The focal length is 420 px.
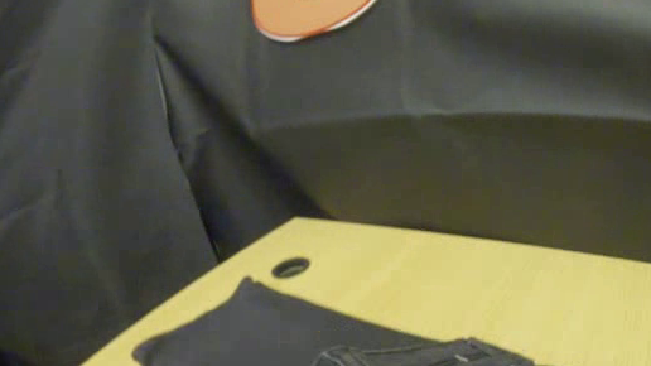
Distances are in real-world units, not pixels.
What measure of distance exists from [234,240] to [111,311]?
0.36 meters

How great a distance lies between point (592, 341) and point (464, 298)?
14.3 centimetres

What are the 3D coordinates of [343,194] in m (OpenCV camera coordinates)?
(0.028, 0.021, 0.611)

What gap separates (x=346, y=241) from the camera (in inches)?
22.52

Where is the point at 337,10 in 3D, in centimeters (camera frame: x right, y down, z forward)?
(-0.3, -27.2, 51.5)

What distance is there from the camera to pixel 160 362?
1.274 ft

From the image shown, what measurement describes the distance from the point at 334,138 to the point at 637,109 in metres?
0.39

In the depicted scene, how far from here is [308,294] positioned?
452 millimetres

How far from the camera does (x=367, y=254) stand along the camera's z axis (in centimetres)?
52.2

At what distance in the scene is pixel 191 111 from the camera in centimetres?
63.7

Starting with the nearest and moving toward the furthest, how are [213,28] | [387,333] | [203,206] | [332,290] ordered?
[387,333]
[332,290]
[213,28]
[203,206]

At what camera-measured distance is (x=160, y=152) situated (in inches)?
26.87

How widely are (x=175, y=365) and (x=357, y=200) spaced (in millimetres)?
361

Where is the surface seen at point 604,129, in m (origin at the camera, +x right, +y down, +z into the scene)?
(0.279, -0.083, 0.350)

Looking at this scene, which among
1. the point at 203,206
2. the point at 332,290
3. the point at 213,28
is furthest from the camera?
the point at 203,206

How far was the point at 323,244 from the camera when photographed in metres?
0.58

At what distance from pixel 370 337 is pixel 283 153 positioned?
358 millimetres

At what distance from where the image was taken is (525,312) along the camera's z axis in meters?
0.33

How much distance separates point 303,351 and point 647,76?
0.46 meters

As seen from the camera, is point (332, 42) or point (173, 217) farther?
point (173, 217)

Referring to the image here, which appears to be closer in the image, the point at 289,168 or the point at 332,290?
the point at 332,290

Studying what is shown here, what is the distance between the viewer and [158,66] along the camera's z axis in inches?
25.00
